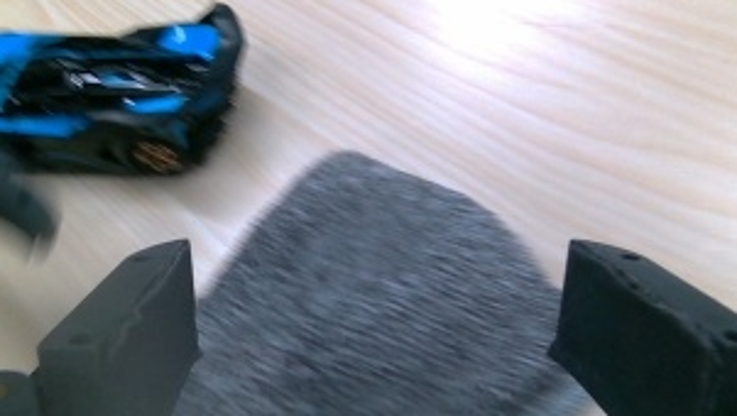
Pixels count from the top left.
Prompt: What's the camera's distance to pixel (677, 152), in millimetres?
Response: approx. 204 millimeters

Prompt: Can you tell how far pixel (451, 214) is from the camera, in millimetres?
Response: approx. 184 millimeters

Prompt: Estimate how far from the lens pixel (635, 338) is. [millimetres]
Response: approx. 81 millimeters

